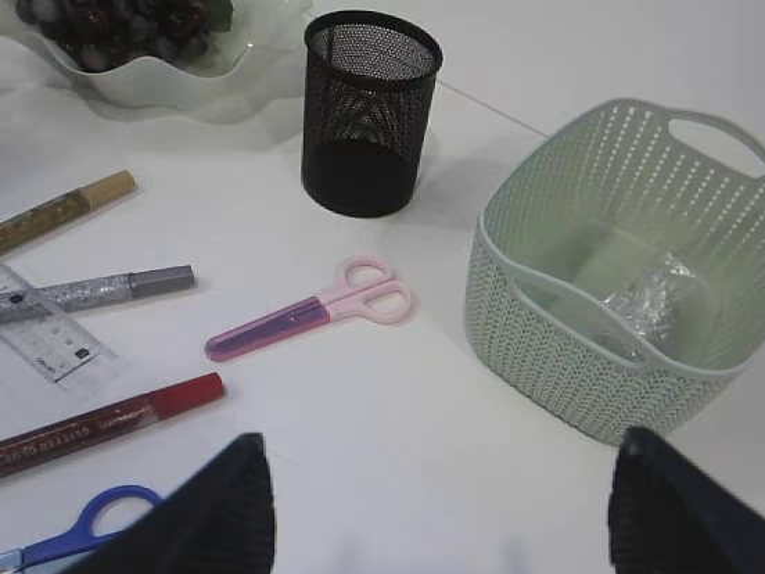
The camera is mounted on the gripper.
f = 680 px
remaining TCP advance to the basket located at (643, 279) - 27.6cm.
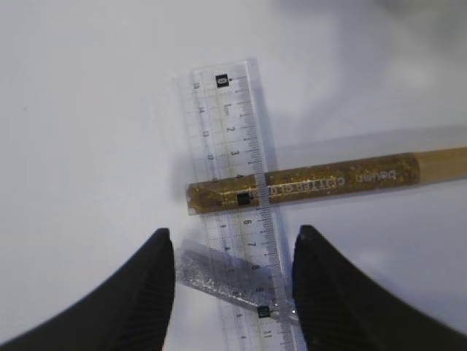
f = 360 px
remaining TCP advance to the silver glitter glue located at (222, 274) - 2.4cm.
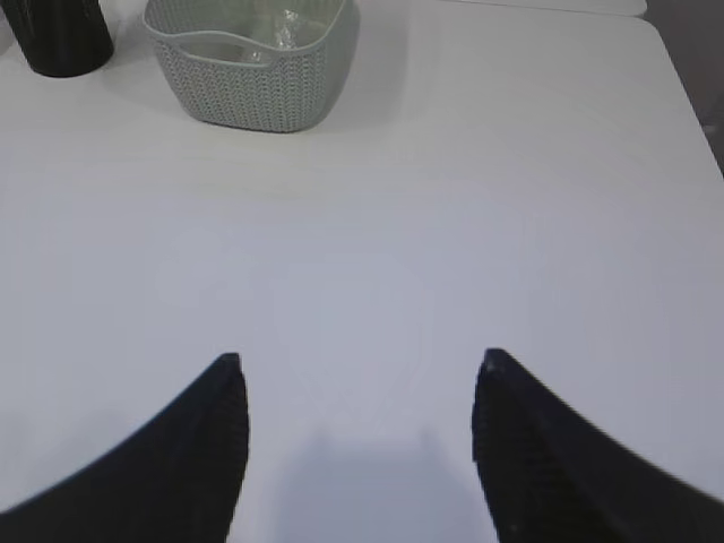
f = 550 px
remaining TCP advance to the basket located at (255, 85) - 35.6cm.
